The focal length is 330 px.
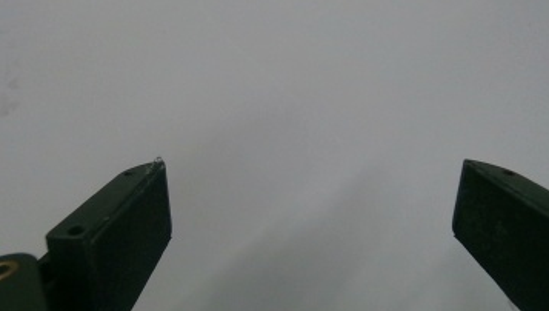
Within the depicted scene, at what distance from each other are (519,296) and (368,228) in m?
0.067

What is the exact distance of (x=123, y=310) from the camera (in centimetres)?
7.2

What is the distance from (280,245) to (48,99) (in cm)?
17.1

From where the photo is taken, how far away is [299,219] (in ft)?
0.480

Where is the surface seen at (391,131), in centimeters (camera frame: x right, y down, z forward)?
(5.9, -1.2, 16.8)

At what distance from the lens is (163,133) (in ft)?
0.595

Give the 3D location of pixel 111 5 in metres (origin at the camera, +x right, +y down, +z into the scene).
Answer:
(-0.127, -0.117, 0.260)

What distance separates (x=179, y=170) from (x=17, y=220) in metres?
0.079

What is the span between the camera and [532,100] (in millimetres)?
172

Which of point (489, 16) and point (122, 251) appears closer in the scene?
point (122, 251)

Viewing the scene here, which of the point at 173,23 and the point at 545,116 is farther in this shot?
the point at 173,23

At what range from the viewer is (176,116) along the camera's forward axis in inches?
7.40

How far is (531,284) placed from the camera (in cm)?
7.2

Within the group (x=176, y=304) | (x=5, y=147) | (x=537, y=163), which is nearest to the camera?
(x=176, y=304)

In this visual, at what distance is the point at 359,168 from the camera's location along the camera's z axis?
15.8 cm

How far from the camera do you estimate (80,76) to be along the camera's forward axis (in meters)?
0.214

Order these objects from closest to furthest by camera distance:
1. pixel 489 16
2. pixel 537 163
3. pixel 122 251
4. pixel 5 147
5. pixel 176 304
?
pixel 122 251 → pixel 176 304 → pixel 537 163 → pixel 5 147 → pixel 489 16

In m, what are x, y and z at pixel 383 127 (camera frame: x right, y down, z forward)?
(0.056, -0.015, 0.171)

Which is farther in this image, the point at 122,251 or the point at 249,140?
the point at 249,140

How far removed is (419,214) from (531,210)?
74 millimetres

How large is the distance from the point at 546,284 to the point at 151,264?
0.291 ft

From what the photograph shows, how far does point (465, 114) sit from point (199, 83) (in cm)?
14.8

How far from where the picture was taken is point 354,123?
0.569ft
